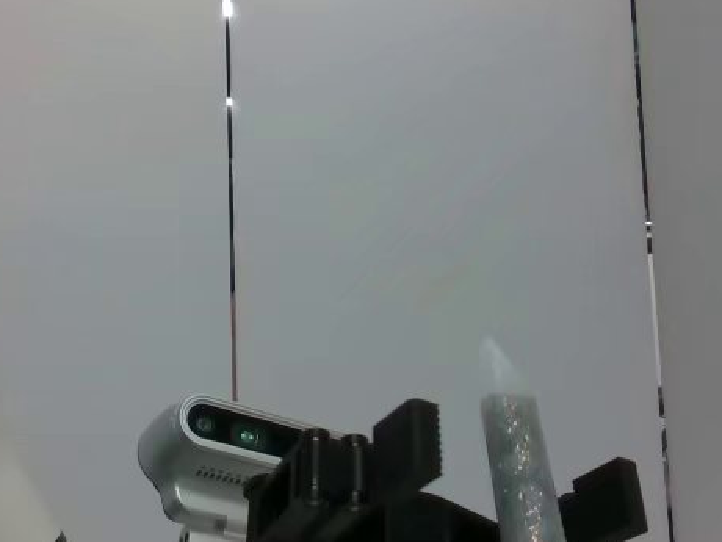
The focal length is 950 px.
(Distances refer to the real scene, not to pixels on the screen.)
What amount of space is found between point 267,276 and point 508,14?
0.35m

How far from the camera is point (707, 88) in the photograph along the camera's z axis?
0.85 meters

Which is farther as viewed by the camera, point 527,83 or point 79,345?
point 527,83

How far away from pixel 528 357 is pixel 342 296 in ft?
0.61

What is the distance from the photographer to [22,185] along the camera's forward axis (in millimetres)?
839

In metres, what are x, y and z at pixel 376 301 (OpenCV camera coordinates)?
(0.015, 0.028, 0.877)

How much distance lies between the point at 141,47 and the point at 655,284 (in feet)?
1.75

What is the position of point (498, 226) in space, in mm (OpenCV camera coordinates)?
(131, -42, 908)

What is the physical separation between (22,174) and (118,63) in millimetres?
134

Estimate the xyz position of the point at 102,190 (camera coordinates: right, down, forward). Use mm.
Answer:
(-232, -72, 851)

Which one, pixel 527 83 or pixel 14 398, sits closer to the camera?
pixel 14 398

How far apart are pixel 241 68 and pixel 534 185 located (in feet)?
0.98

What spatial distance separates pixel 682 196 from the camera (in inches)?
34.81

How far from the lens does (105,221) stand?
0.85 metres

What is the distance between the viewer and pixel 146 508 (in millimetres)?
816

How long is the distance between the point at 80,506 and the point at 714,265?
1.919ft

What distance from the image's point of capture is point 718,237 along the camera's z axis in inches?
32.83

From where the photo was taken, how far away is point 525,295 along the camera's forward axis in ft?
2.96

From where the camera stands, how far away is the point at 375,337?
872mm

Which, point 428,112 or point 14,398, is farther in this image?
point 428,112

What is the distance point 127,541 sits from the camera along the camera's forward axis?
80.9cm
